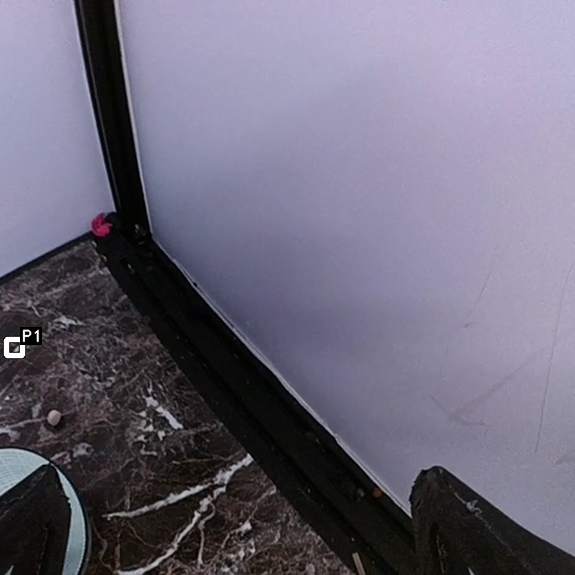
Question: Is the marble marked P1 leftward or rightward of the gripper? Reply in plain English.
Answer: From what I can see, left.

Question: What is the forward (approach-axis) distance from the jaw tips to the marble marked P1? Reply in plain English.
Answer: 22.2 cm from the fingertips.

